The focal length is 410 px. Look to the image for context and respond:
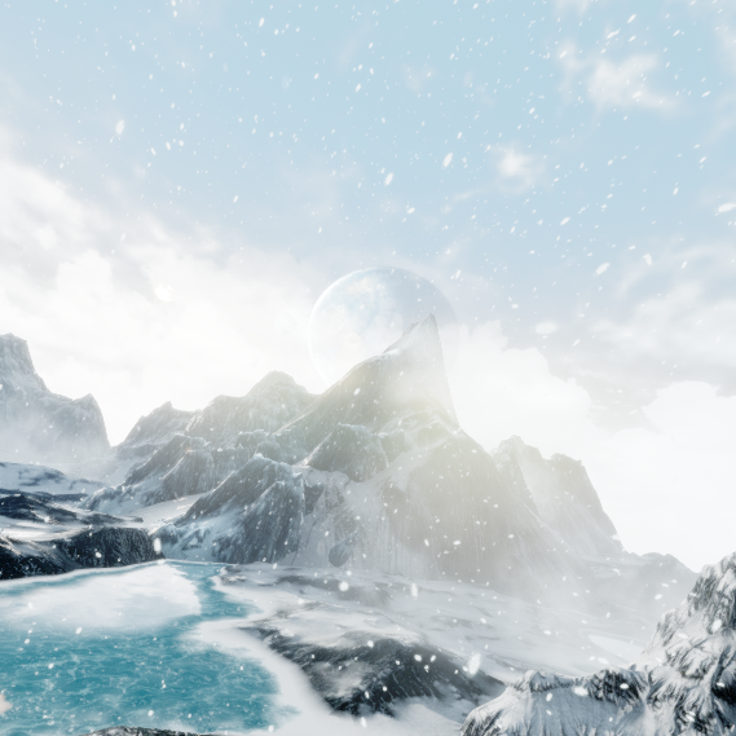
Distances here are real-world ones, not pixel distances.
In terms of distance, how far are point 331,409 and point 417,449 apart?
55.8ft

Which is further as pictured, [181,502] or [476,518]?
[181,502]

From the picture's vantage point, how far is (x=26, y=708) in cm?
636

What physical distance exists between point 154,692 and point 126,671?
109 centimetres

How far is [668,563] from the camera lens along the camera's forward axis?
96.2ft

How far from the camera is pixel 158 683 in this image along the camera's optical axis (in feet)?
25.4

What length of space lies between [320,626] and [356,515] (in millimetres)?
15525

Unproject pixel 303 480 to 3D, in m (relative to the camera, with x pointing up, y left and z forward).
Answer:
(-8.37, 4.64, 29.52)

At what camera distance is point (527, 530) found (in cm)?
2883

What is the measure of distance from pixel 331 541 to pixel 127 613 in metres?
14.2

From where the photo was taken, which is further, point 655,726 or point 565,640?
point 565,640

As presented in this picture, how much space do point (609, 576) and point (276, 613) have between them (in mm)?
32975

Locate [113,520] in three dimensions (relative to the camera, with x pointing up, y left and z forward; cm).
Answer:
(-983, 1600, 2588)

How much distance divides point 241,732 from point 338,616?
6451 mm

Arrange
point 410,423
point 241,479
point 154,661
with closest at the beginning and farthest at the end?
1. point 154,661
2. point 241,479
3. point 410,423

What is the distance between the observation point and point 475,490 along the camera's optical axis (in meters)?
29.5

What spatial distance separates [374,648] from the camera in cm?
921

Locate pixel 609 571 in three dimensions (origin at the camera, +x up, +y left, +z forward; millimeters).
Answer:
(-19766, -23147, 38335)

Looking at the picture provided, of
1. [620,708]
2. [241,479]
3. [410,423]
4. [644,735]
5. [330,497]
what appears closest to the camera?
[644,735]

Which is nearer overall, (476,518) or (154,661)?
(154,661)

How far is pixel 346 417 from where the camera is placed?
162ft

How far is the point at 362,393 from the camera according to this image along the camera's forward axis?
2059 inches

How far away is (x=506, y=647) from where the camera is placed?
13131 millimetres
